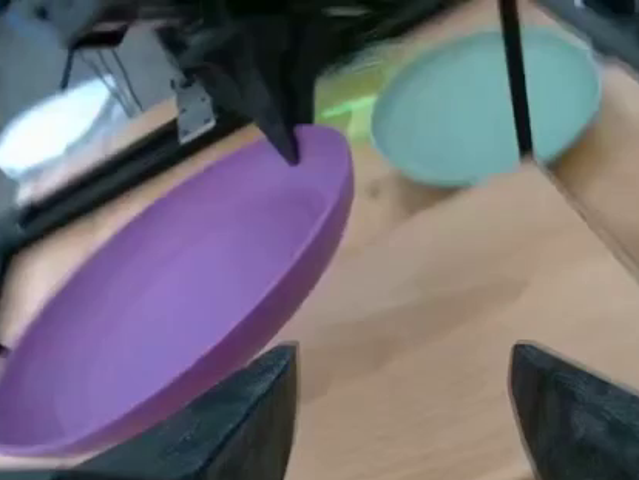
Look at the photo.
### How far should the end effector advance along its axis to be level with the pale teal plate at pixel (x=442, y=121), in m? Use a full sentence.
For the fingertips to be even with the pale teal plate at pixel (x=442, y=121), the arm must advance 0.38 m.

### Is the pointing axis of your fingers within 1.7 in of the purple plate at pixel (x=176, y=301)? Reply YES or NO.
NO.

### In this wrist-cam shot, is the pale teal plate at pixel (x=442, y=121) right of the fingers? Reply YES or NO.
YES.

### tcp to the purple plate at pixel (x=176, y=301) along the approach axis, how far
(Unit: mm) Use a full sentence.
Counting only the direction the gripper points, the purple plate at pixel (x=176, y=301) is ahead of the jaw tips by 119 mm.

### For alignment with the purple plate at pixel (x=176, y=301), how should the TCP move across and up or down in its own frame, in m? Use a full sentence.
Move the gripper 0.10 m to the left and 0.03 m down.

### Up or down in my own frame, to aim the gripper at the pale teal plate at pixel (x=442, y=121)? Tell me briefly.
The gripper should go up.

